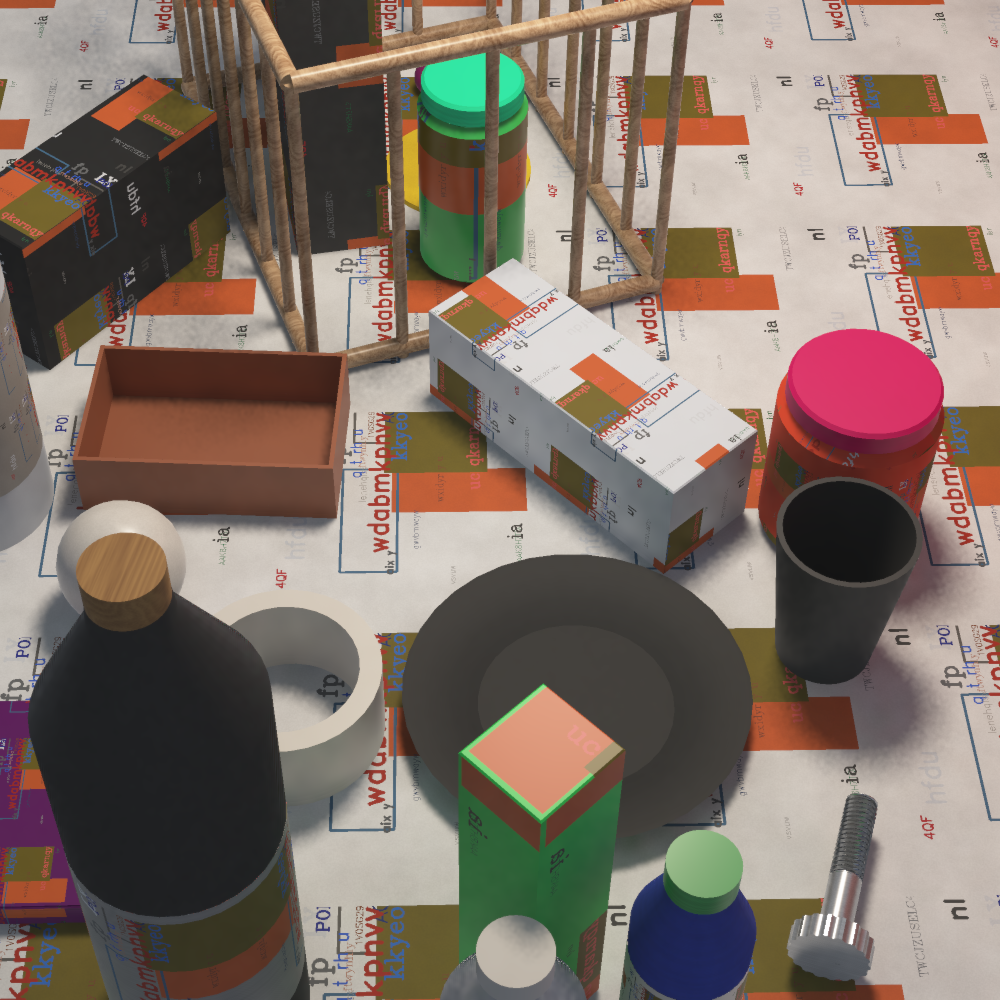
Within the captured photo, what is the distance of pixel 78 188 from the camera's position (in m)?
1.10

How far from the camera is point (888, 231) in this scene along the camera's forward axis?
1.23m

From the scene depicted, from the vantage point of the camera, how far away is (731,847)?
74.2 cm

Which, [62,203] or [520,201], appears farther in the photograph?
[520,201]

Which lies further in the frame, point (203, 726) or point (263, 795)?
point (263, 795)

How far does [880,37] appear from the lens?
4.489 ft

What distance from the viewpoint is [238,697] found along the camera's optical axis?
67.7 centimetres

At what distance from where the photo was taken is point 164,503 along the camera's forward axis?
1.06 m

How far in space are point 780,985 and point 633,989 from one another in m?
0.12

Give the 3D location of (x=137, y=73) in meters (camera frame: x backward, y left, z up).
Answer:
(-1.328, 0.252, 0.297)

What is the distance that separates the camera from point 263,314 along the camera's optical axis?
116.9 centimetres

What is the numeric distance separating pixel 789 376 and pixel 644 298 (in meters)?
0.22

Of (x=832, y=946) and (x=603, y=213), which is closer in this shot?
(x=832, y=946)

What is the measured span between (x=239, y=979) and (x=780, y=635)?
13.77 inches

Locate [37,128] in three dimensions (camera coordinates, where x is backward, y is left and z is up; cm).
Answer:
(-128.6, 31.1, 25.0)

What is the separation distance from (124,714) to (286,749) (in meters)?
0.26

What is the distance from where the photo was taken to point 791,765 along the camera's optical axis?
0.96 metres
